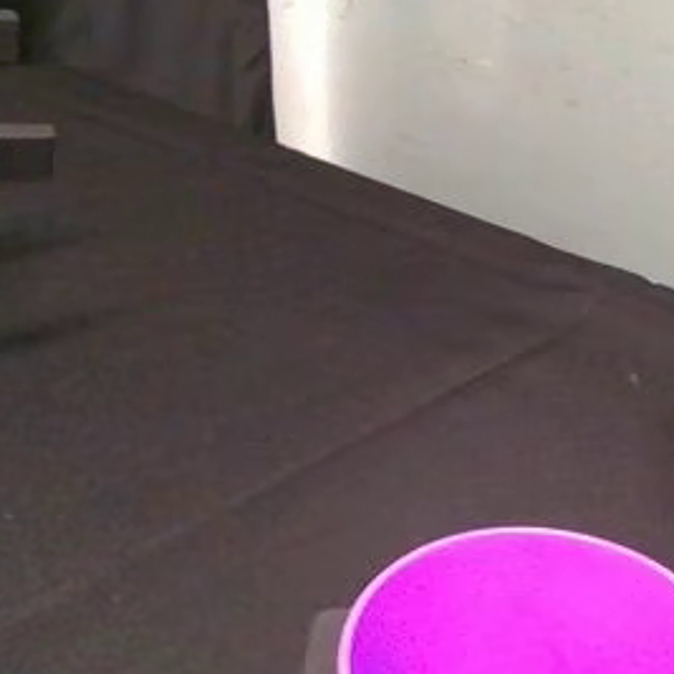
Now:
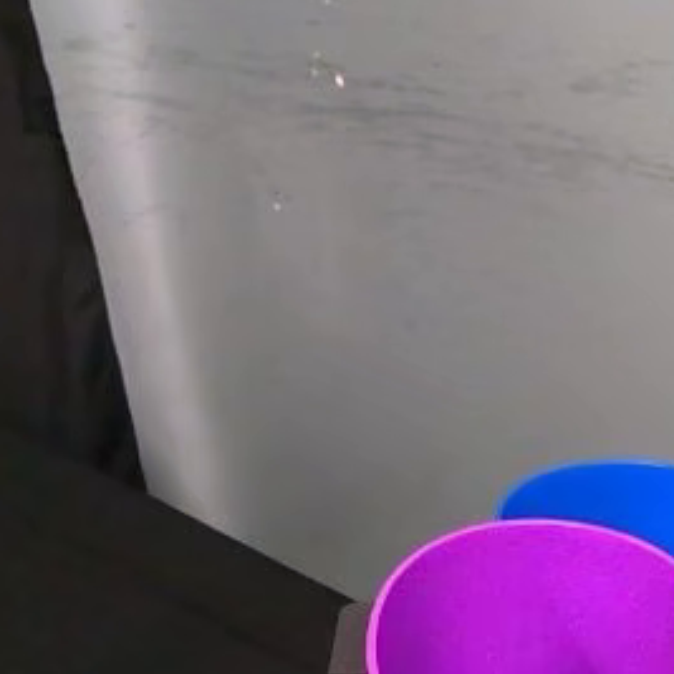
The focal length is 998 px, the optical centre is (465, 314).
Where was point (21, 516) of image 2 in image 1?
[248, 175]
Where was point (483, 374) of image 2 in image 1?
[640, 150]
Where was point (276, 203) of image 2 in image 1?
out of view
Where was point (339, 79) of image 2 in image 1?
out of view
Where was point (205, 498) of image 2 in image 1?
hidden
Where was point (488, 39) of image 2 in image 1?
out of view
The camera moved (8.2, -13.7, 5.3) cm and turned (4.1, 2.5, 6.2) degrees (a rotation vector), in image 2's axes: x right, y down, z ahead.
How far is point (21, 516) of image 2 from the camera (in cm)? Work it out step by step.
Same point in image 1: (248, 175)
Lens distortion: small
Without the rotation = (248, 175) rotated by (-4.1, -2.5, -6.2) degrees = (194, 273)
Shift in y = 273 - 516 = -243 px
Pixels from centre = 273 - 314 = -41 px
Depth = (focal length × move down - pixels from centre × move ahead) / shift = (998 × (-13.7) - (-41) × 5.3) / (-243) = (-13672.6 - (-217.3)) / (-243) = -13455.3 / (-243) = 55.4 cm
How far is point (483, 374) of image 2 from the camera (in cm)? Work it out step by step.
Same point in image 1: (640, 150)
Lens distortion: small
Without the rotation = (640, 150) rotated by (-4.1, -2.5, -6.2) degrees = (579, 208)
Shift in y = 208 - 374 = -166 px
Pixels from centre = 208 - 314 = -106 px
Depth = (focal length × move down - pixels from centre × move ahead) / shift = (998 × (-13.7) - (-106) × 5.3) / (-166) = (-13672.6 - (-561.8)) / (-166) = -13110.8 / (-166) = 79.0 cm
